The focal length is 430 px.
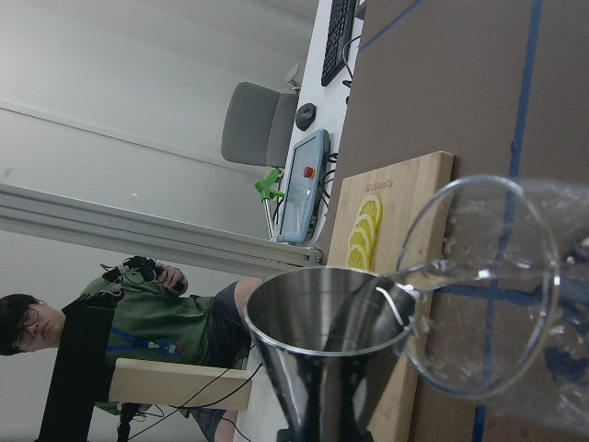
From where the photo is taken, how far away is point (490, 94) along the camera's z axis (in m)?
0.416

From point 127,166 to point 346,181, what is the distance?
2.099 meters

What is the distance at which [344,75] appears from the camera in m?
1.113

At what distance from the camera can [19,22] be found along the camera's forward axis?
233.3 cm

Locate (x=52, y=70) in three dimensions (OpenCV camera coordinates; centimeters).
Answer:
(-134.3, -84.9, 236.7)

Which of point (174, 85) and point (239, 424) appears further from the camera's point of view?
point (174, 85)

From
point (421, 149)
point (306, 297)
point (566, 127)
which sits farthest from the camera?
point (421, 149)

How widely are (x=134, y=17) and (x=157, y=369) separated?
216.7 cm

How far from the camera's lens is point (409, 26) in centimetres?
60.5

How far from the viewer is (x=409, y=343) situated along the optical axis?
148 mm

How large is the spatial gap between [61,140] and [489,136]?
2.472m

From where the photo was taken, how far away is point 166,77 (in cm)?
257.1

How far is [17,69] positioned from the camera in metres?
2.313

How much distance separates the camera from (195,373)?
1.251 metres

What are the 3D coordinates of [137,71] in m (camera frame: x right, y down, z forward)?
(-0.925, -0.895, 2.517)

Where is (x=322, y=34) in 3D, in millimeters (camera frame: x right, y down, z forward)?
(90, -616, 1395)

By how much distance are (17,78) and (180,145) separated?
0.916 metres

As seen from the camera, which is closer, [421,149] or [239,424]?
[421,149]

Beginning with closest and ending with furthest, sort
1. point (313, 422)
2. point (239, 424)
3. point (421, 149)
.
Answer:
point (313, 422) → point (421, 149) → point (239, 424)

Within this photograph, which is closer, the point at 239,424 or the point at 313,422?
the point at 313,422

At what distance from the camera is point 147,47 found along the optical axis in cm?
254.6

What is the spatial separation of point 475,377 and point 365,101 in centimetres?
57.2

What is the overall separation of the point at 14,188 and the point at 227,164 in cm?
210.4
